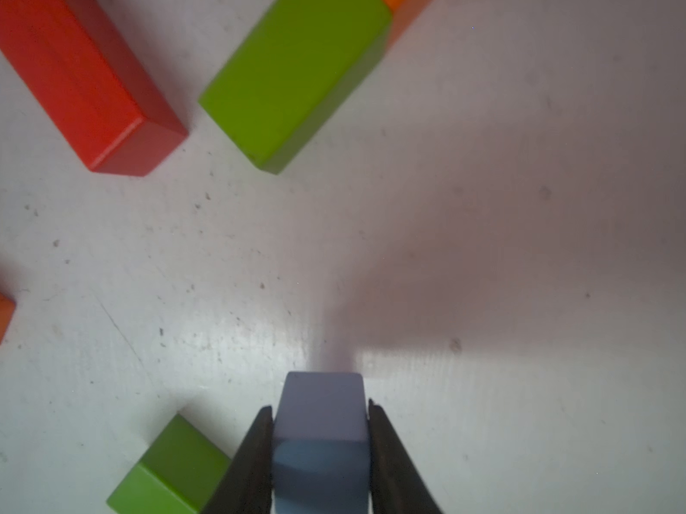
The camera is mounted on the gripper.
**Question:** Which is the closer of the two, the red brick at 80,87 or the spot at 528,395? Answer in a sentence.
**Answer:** The nearer one is the red brick at 80,87.

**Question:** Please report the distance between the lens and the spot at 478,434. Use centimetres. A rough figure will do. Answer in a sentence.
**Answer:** The camera is 15 centimeters from the spot at 478,434.

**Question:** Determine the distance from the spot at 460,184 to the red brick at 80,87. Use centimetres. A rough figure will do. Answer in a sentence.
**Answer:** The distance is about 15 centimeters.

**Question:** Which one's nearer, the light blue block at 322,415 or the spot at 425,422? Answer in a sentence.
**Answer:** The closer one is the light blue block at 322,415.

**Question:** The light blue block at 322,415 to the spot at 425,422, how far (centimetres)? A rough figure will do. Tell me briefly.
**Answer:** Somewhere around 8 centimeters.

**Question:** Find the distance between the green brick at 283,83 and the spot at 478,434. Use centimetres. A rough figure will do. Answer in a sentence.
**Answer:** I'd say 17 centimeters.

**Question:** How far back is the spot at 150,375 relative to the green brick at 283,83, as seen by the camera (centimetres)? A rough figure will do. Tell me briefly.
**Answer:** Just about 4 centimeters.

